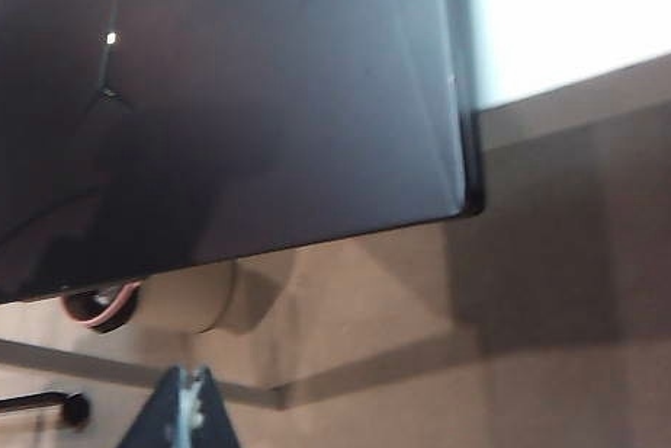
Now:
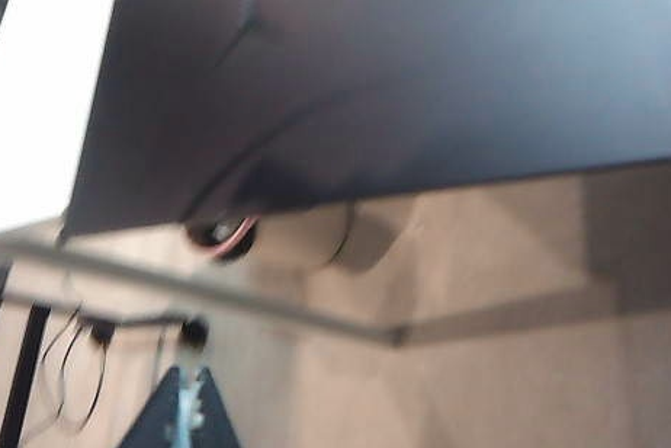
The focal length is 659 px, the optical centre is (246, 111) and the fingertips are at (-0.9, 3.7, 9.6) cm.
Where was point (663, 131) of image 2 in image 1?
[437, 194]
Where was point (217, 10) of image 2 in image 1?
[77, 71]
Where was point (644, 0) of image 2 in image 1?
[425, 78]
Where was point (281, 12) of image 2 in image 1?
[134, 76]
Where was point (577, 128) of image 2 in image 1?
[375, 191]
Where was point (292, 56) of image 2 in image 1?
[144, 119]
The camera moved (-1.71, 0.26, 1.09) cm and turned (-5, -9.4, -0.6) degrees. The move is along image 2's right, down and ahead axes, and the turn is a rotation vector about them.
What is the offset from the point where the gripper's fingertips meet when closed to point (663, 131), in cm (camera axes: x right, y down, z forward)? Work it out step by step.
In image 1: (437, 194)
Lens distortion: small
With the camera's turn undone = (437, 194) rotated by (5, 9.4, 0.6) degrees = (559, 142)
Disparity in x = 559 - 663 = -104 px
Pixels from centre = 559 - 246 = 313 px
Depth = (focal length * move right - pixels from centre * move ahead) / disparity = (659 * (-1.71) - 313 * 1.09) / (-104) = (-1126.89 - 341.17) / (-104) = -1468.06 / (-104) = 14.1 cm
Right of the camera = (x - centre x) * depth / focal length = (663 - 246) * 14.1 / 659 = 8.9 cm
Down from the camera = (y - centre y) * depth / focal length = (131 - 111) * 14.1 / 659 = 0.4 cm
Offset = (right, down, depth) - fingertips = (8.9, 0.4, 14.1) - (-0.9, 3.7, 9.6) = (9.8, -3.3, 4.5) cm
Between the fingers? no
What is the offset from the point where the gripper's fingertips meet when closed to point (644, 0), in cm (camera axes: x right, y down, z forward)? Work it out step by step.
In image 1: (425, 78)
Lens distortion: small
With the camera's turn undone = (425, 78) rotated by (5, 9.4, 0.6) degrees = (551, 19)
Disparity in x = 551 - 644 = -93 px
Pixels from centre = 551 - 246 = 305 px
Depth = (focal length * move right - pixels from centre * move ahead) / disparity = (659 * (-1.71) - 305 * 1.09) / (-93) = (-1126.89 - 332.45) / (-93) = -1459.34 / (-93) = 15.7 cm
Right of the camera = (x - centre x) * depth / focal length = (644 - 246) * 15.7 / 659 = 9.5 cm
Down from the camera = (y - centre y) * depth / focal length = (0 - 111) * 15.7 / 659 = -2.6 cm
Offset = (right, down, depth) - fingertips = (9.5, -2.6, 15.7) - (-0.9, 3.7, 9.6) = (10.4, -6.3, 6.1) cm
Between the fingers? no
